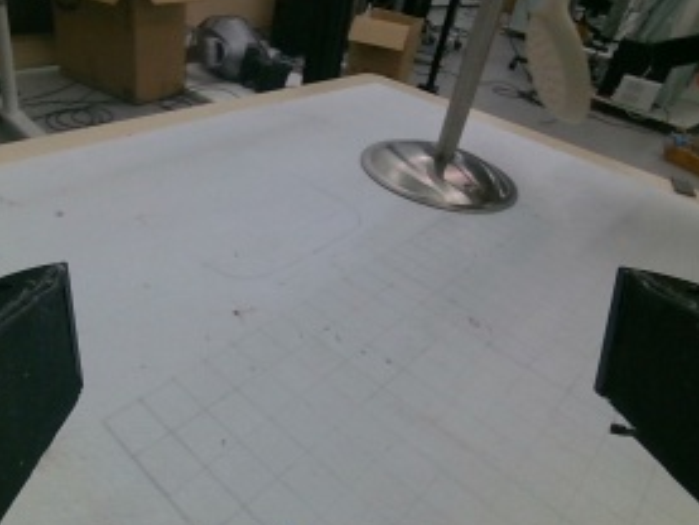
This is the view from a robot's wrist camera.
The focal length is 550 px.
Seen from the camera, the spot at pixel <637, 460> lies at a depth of 28.5 cm.
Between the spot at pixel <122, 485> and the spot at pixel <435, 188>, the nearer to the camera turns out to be the spot at pixel <122, 485>.
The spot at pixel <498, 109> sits 293.2 cm from the camera.
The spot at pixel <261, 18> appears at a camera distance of 300.7 cm.
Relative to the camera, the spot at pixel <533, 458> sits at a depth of 27.0 cm.
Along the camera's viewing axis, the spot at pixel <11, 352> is 6.3 cm out.
